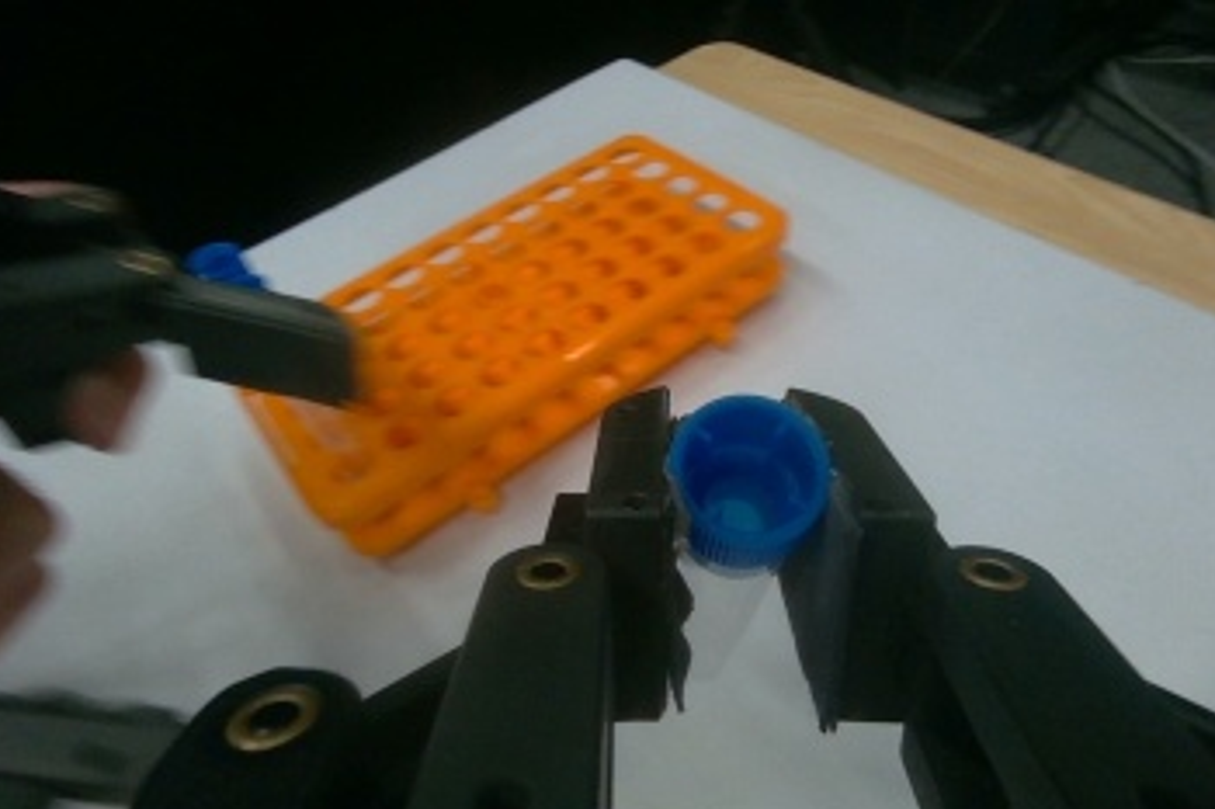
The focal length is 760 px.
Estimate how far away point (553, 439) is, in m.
0.327
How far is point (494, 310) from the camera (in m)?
0.333
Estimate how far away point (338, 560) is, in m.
0.317
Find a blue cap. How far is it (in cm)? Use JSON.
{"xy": [748, 456], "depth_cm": 8.8}
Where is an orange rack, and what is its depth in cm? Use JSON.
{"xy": [522, 321], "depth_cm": 33.6}
